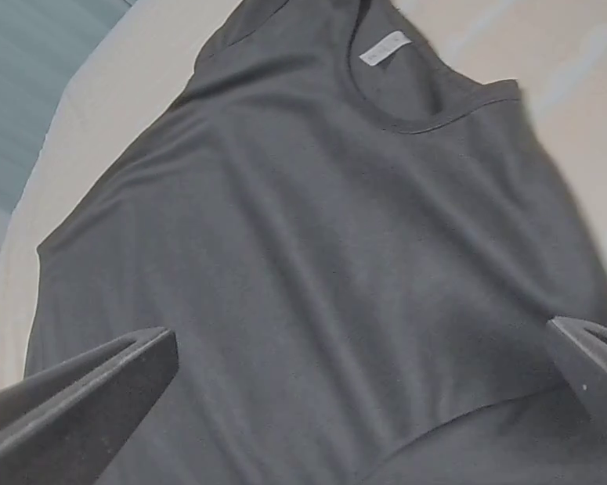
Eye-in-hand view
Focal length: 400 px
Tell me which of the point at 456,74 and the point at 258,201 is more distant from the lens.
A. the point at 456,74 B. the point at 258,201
B
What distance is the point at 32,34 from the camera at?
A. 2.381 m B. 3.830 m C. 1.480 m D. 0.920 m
C
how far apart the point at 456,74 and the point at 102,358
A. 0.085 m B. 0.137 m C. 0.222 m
C
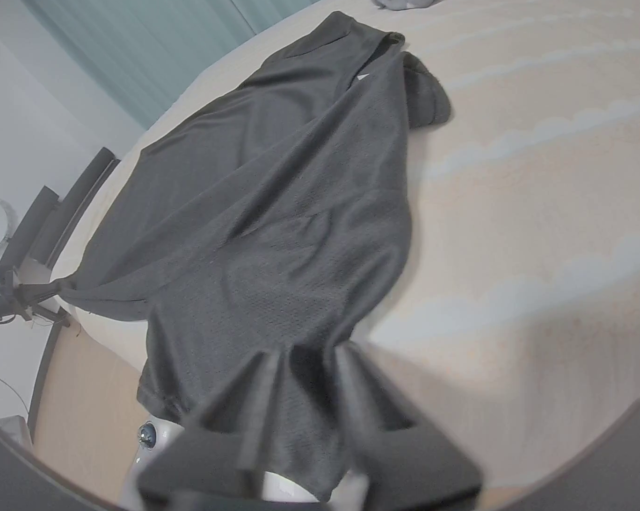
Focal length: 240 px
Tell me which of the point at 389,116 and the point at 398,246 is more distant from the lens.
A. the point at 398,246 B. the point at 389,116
B
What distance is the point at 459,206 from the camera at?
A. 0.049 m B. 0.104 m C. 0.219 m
B
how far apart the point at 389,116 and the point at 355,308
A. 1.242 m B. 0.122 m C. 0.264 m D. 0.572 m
B
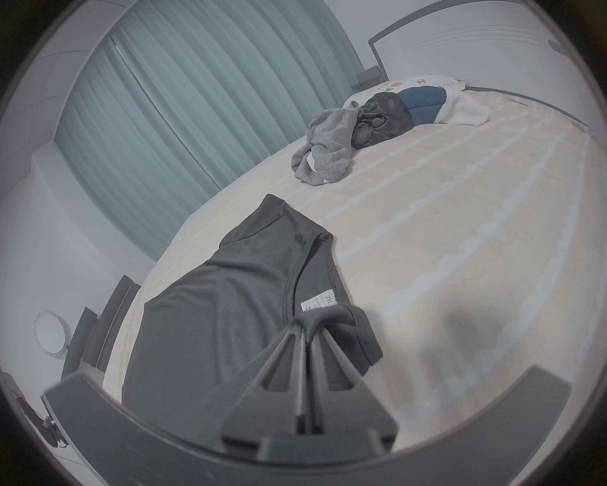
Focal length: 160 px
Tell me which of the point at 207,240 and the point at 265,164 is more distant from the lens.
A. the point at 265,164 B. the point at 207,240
A
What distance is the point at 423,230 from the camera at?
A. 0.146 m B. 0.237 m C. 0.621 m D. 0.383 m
A
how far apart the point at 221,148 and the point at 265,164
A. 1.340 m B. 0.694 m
B
